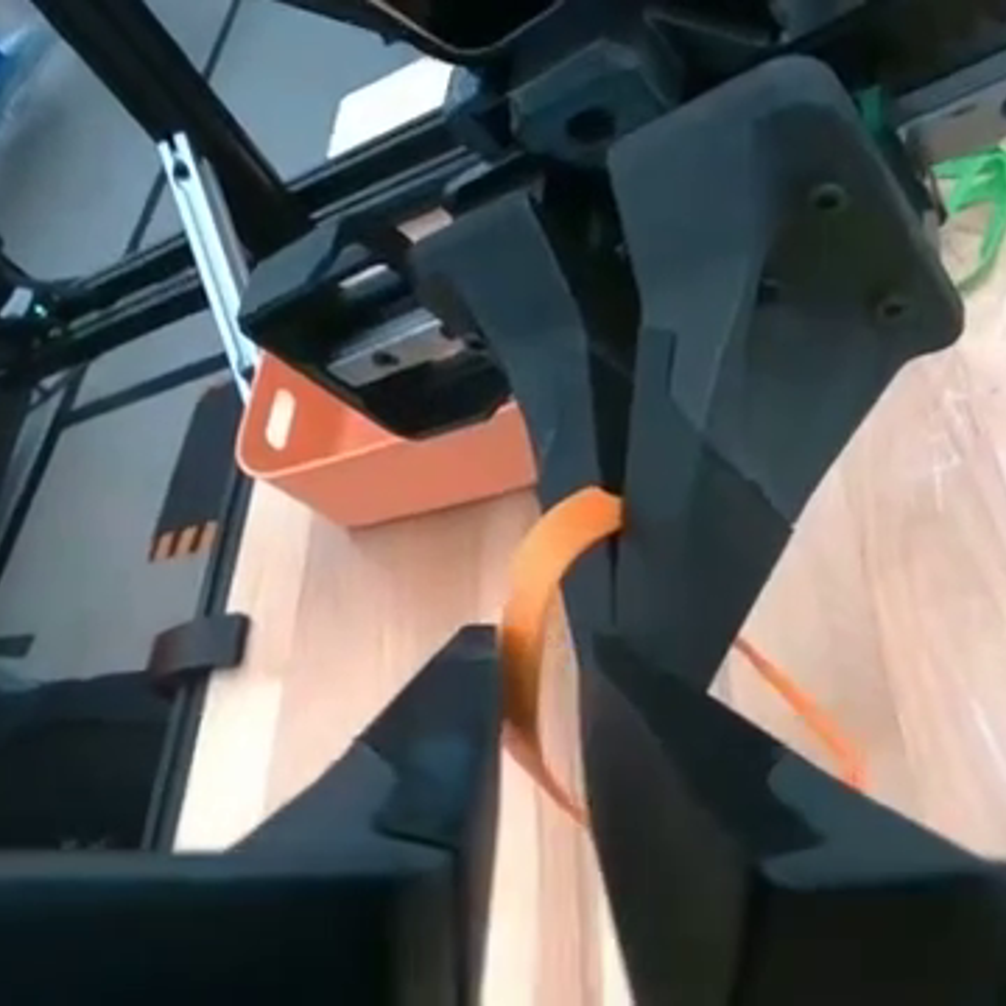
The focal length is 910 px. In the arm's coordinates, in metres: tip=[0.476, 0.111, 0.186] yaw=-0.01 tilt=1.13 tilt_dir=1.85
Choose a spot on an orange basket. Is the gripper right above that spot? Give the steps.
Orange basket: at (367, 476)
Where the gripper would land: (871, 971)
Offset right in the picture ~ -0.134 m
Offset up in the picture ~ 0.188 m
Picture right, in the arm's axes = (cos(yaw), sin(yaw)) = (cos(-0.01), sin(-0.01)) = (1.000, -0.010)
Picture up, in the arm's axes = (-sin(yaw), cos(yaw)) = (0.010, 1.000)
Move = offset right * picture right + offset up * picture up = -0.134 * (1.000, -0.010) + 0.188 * (0.010, 1.000) = (-0.132, 0.189) m
New position = tip + move = (0.476, 0.111) + (-0.132, 0.189) = (0.344, 0.300) m
Distance to move = sqrt((-0.132)**2 + 0.189**2) = 0.231 m
Lined up (within 0.02 m)? 0.231 >= 0.02, so no
